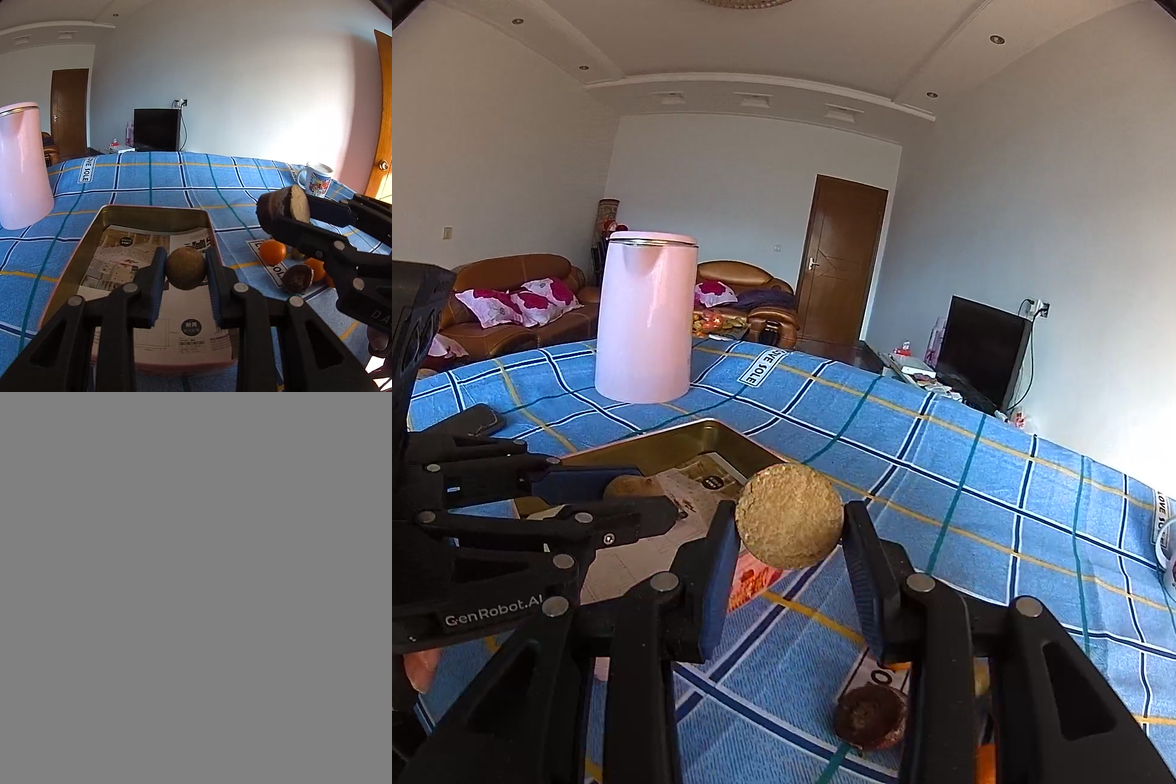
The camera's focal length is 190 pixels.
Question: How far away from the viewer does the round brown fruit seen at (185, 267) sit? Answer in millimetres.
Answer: ~101 mm

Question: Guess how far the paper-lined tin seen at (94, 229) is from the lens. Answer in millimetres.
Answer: ~204 mm

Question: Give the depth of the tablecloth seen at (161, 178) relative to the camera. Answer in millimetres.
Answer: ~425 mm

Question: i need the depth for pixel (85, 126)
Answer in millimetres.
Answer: ~3585 mm

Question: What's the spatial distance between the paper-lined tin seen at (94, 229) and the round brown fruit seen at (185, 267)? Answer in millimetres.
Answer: ~159 mm

